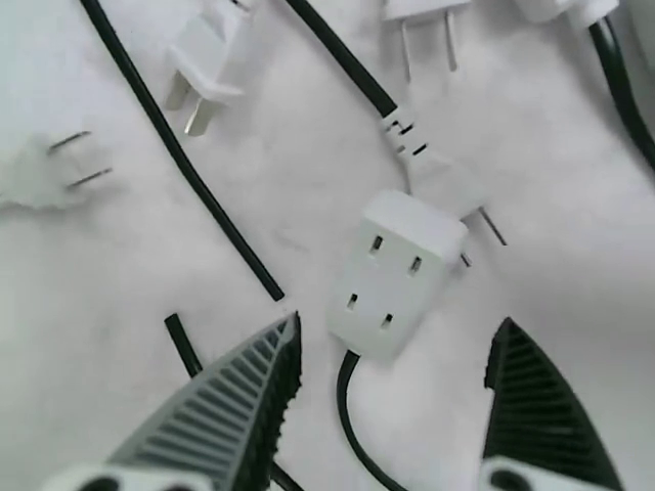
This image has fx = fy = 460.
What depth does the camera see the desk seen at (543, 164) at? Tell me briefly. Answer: Along the camera's viewing axis, the desk seen at (543, 164) is 5.7 in out.
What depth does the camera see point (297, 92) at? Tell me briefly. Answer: Along the camera's viewing axis, point (297, 92) is 5.8 in out.
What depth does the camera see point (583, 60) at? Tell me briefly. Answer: Along the camera's viewing axis, point (583, 60) is 5.3 in out.
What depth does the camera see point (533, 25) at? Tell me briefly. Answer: Along the camera's viewing axis, point (533, 25) is 5.3 in out.
